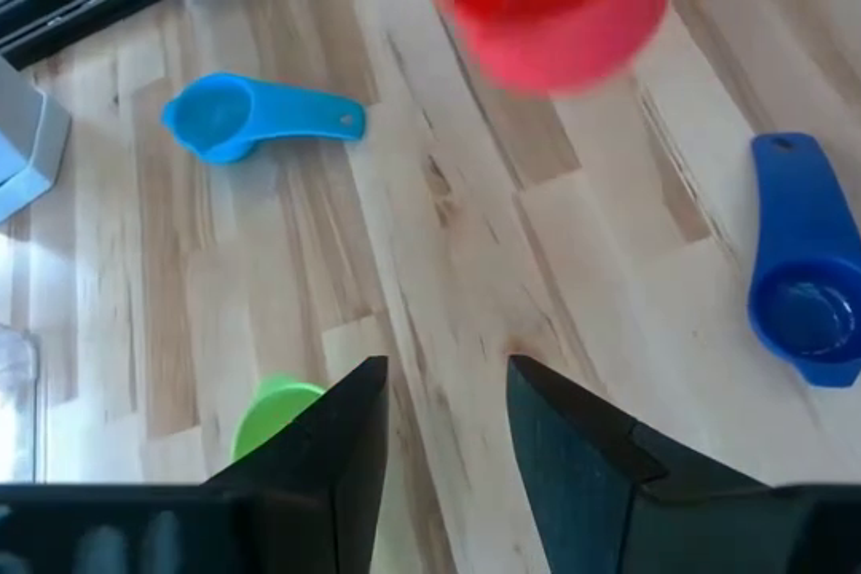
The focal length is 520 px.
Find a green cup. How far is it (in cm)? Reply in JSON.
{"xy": [284, 397], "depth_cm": 27.6}
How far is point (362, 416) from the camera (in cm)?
7.6
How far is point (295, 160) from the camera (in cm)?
35.8
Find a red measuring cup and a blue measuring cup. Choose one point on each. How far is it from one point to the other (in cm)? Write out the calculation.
Red measuring cup: at (550, 45), depth ~ 16.0 cm
Blue measuring cup: at (231, 110), depth ~ 36.0 cm
Offset across the image ~ 17.5 cm
Depth offset = 36.0 - 16.0 = 20.0 cm
Distance = sqrt(offset across the image**2 + depth offset**2) = sqrt(17.5**2 + 20.0**2) = 26.6 cm
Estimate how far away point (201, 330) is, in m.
0.336
